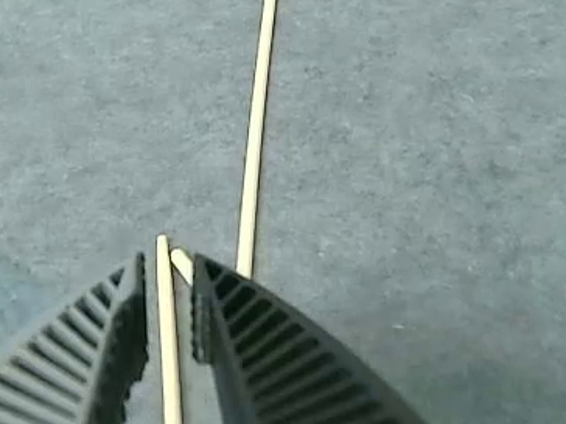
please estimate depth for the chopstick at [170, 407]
Roughly 232 mm from the viewpoint.
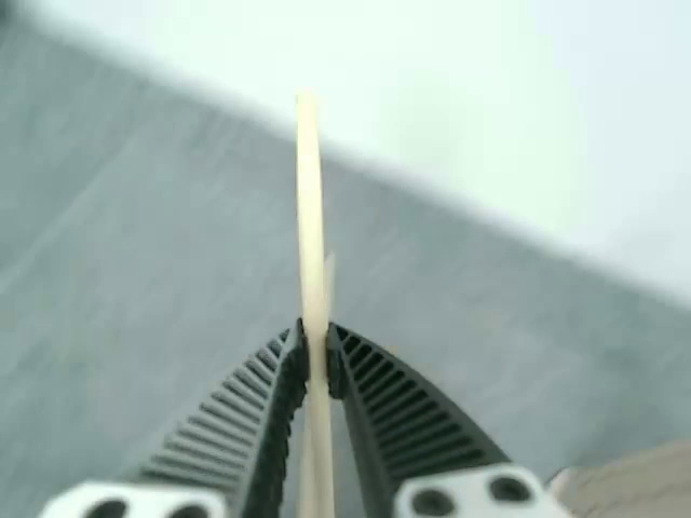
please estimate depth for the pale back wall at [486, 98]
Roughly 358 mm from the viewpoint.
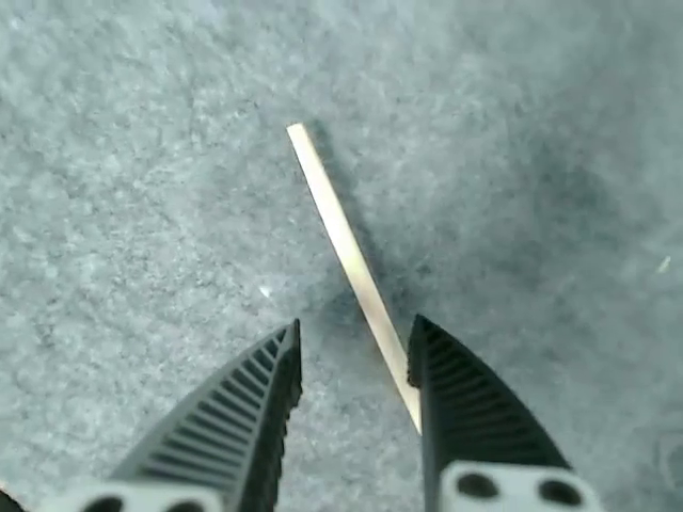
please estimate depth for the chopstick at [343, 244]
Roughly 127 mm from the viewpoint.
